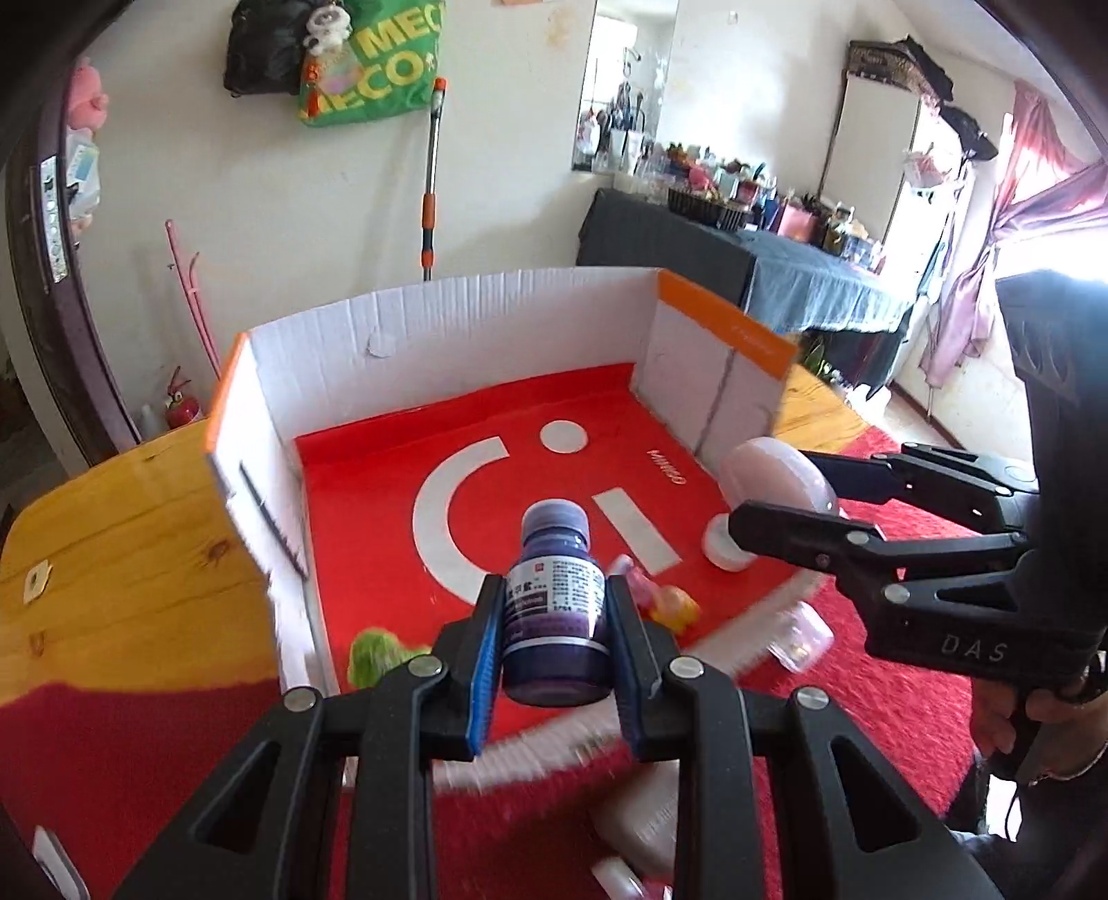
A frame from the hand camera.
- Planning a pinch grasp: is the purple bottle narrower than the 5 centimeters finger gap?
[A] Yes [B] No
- A
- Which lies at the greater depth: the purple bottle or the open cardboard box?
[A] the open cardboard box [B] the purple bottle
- A
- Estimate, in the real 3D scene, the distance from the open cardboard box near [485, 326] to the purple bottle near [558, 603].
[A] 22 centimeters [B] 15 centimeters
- A
